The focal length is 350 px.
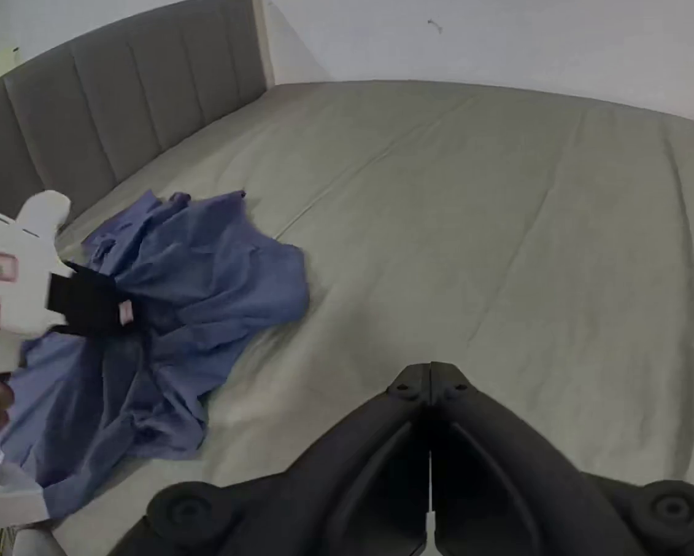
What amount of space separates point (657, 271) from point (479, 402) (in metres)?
0.369

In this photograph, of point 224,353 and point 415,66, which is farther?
point 415,66

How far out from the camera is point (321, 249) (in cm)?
41.7

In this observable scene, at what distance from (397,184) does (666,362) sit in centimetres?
41.0

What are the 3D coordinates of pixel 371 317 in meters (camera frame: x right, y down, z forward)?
(0.023, 0.038, 0.335)

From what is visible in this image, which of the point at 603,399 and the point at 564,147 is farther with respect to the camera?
the point at 564,147

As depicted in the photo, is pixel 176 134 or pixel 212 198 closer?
pixel 212 198

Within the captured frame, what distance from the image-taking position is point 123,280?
398mm

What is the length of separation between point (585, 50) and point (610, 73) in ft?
0.303

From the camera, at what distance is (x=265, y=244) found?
17.19 inches

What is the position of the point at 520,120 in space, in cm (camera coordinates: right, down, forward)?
(34.5, -32.0, 59.5)

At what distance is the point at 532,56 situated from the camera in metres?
0.680

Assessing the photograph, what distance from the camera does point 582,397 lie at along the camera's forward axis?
0.752 feet

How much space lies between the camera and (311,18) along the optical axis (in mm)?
880

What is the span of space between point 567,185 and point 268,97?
2.942ft

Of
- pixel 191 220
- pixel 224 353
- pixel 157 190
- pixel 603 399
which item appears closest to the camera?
pixel 603 399

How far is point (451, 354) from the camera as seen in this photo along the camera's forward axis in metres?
0.289

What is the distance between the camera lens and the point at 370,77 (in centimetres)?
94.8

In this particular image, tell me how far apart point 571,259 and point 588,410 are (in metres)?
0.178

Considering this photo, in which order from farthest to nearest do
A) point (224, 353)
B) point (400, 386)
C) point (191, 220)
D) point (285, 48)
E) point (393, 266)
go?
point (285, 48), point (191, 220), point (393, 266), point (224, 353), point (400, 386)

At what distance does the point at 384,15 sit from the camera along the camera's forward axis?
2.577ft

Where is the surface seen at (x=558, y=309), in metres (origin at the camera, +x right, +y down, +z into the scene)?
(0.198, 0.036, 0.290)

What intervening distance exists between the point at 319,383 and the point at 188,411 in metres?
0.127
